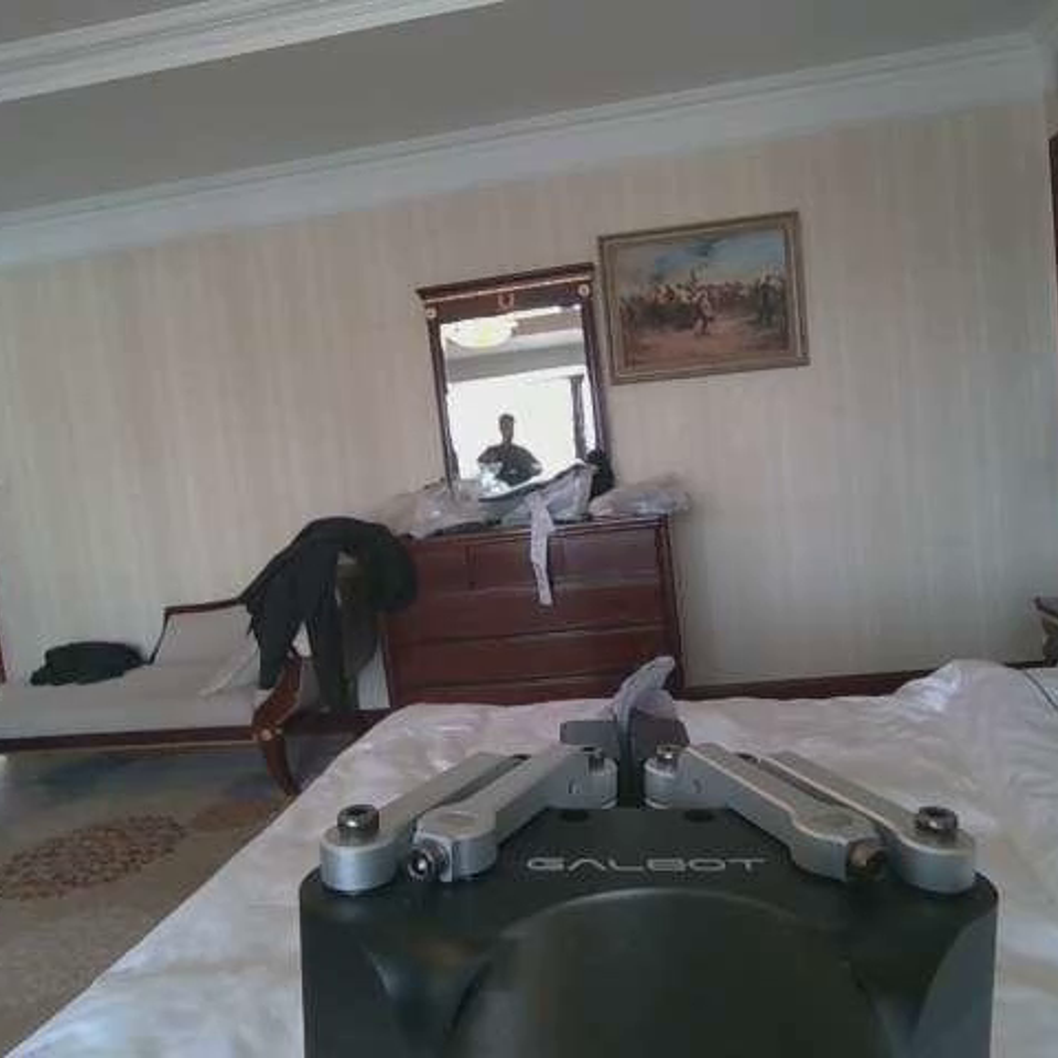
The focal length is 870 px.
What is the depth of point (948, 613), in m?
3.556
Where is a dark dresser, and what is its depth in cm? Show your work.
Location: (479, 640)
Endpoints: (383, 628), (675, 601)
Apparent size = √((675 - 383)² + (628 - 601)²) = 293 px
Real size ≈ 114.9 cm
Distance from the camera = focal length × real size / apparent size = 870 × 114.9 / 293 = 341.2 cm
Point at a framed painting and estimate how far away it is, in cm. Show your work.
Location: (704, 298)
Endpoints: (606, 307), (803, 288)
Apparent size = √((803 - 606)² + (307 - 288)²) = 198 px
Real size ≈ 80.7 cm
Distance from the camera = focal length × real size / apparent size = 870 × 80.7 / 198 = 354.6 cm
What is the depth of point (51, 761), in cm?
394.6
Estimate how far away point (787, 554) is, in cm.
362.7
